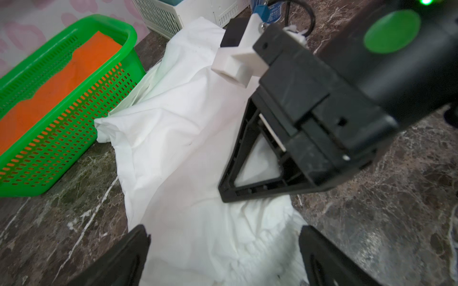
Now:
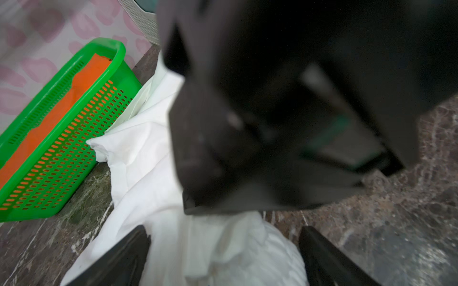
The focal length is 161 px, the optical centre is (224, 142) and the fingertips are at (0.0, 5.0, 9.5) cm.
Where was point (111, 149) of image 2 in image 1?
[123, 130]
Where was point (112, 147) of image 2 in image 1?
[124, 128]
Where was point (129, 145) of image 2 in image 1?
[138, 128]
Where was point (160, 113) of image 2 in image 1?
[169, 101]
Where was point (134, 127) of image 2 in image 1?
[146, 112]
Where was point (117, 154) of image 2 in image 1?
[127, 135]
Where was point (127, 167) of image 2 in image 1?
[133, 149]
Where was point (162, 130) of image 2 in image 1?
[173, 117]
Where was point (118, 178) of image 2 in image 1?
[123, 159]
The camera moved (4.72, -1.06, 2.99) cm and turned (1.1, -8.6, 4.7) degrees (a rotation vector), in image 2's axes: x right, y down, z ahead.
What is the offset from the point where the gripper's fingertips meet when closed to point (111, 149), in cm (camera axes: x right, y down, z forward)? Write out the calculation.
Match in image 1: (123, 130)
Lens distortion: small
With the camera's turn undone = (123, 130) rotated by (-1.1, 8.6, -4.7) degrees = (154, 141)
Disparity in x = 154 - 111 = 43 px
Pixels from centre = 154 - 224 = -70 px
Depth = (focal length · move right - pixels from centre · move ahead) / disparity = (161 · 4.72 - (-70) · 2.99) / 43 = (759.92 - (-209.3)) / 43 = 969.22 / 43 = 22.5 cm
Right of the camera = (x - centre x) · depth / focal length = (111 - 224) · 22.5 / 161 = -15.8 cm
Down from the camera = (y - centre y) · depth / focal length = (149 - 142) · 22.5 / 161 = 1.0 cm
From the fingertips = (right, down, depth) - fingertips = (-15.8, 1.0, 22.5) - (0.0, 5.0, 9.5) = (-15.8, -4.0, 13.0) cm
Between the fingers? no
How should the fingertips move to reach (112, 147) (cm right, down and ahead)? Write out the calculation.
Match in image 1: (124, 128)
Lens distortion: small
With the camera's turn undone = (124, 128) rotated by (-1.1, 8.6, -4.7) degrees = (154, 139)
Disparity in x = 154 - 112 = 42 px
Pixels from centre = 154 - 224 = -70 px
Depth = (focal length · move right - pixels from centre · move ahead) / disparity = (161 · 4.72 - (-70) · 2.99) / 42 = (759.92 - (-209.3)) / 42 = 969.22 / 42 = 23.1 cm
Right of the camera = (x - centre x) · depth / focal length = (112 - 224) · 23.1 / 161 = -16.1 cm
Down from the camera = (y - centre y) · depth / focal length = (147 - 142) · 23.1 / 161 = 0.7 cm
From the fingertips = (right, down, depth) - fingertips = (-16.1, 0.7, 23.1) - (0.0, 5.0, 9.5) = (-16.1, -4.3, 13.6) cm
Between the fingers? no
